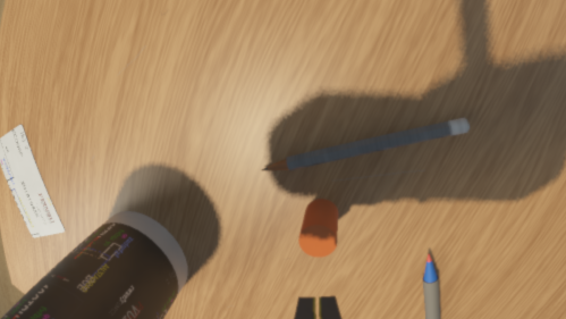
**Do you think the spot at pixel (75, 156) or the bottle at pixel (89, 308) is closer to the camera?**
bottle at pixel (89, 308)

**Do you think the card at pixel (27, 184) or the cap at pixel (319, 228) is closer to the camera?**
cap

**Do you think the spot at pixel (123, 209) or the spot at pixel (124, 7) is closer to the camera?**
spot at pixel (124, 7)

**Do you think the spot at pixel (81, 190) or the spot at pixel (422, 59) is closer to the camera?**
spot at pixel (422, 59)

